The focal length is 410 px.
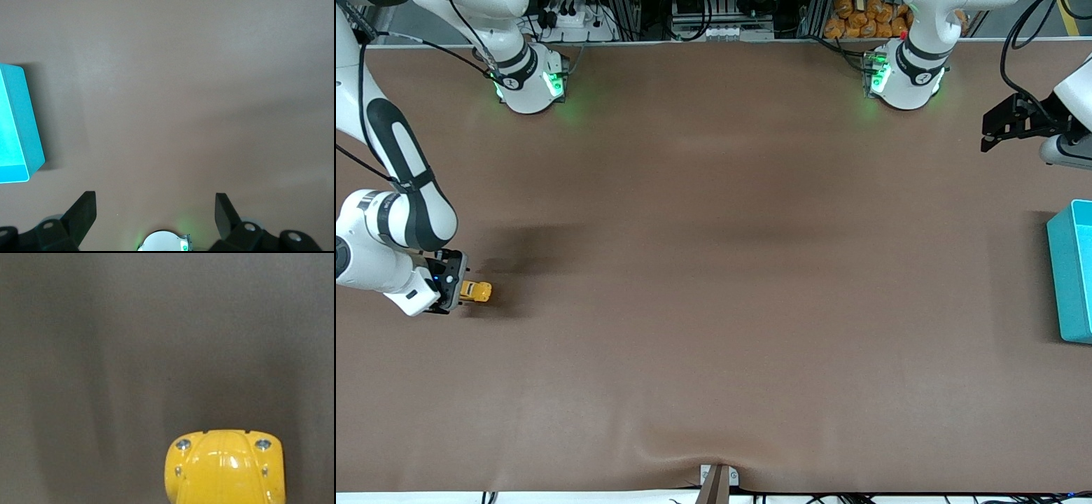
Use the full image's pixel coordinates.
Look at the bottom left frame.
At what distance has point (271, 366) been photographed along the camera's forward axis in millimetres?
159

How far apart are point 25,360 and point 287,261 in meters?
0.118

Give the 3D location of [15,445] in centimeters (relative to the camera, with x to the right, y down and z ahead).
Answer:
(-6.7, 3.0, 19.3)

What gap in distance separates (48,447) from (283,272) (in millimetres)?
124

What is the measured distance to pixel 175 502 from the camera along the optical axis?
14.8 centimetres

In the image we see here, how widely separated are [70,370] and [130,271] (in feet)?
0.159

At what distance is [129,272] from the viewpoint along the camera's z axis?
17.6 cm

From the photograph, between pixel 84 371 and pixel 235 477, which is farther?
pixel 84 371

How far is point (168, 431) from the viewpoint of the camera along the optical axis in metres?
0.172

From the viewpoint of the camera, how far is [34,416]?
7.49 inches

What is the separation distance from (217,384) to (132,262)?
60 mm

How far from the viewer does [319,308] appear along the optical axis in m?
0.153

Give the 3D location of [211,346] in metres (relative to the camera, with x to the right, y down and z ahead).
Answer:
(0.018, -0.013, 0.166)

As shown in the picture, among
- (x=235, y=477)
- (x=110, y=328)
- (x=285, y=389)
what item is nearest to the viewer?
(x=235, y=477)

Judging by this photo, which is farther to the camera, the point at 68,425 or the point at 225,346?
the point at 68,425

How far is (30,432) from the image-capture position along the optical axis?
19.1 centimetres

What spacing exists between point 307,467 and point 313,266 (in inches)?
3.06

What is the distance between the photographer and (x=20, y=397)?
7.57 inches

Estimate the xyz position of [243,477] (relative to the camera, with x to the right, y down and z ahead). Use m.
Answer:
(0.026, 0.033, 0.133)

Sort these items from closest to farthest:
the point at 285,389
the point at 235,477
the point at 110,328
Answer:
the point at 235,477 → the point at 285,389 → the point at 110,328

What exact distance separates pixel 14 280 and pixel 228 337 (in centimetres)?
9.5

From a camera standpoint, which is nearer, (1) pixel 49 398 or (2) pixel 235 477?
(2) pixel 235 477

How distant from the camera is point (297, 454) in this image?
0.156 metres
